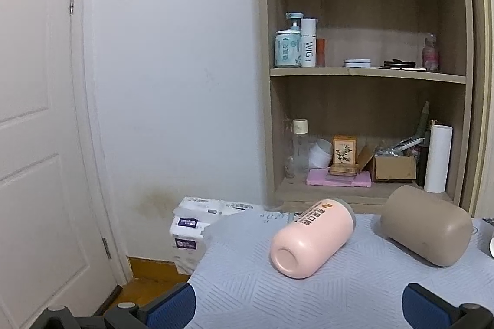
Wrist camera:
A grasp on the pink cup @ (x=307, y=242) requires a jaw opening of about 6 cm.
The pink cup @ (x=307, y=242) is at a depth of 34 cm.
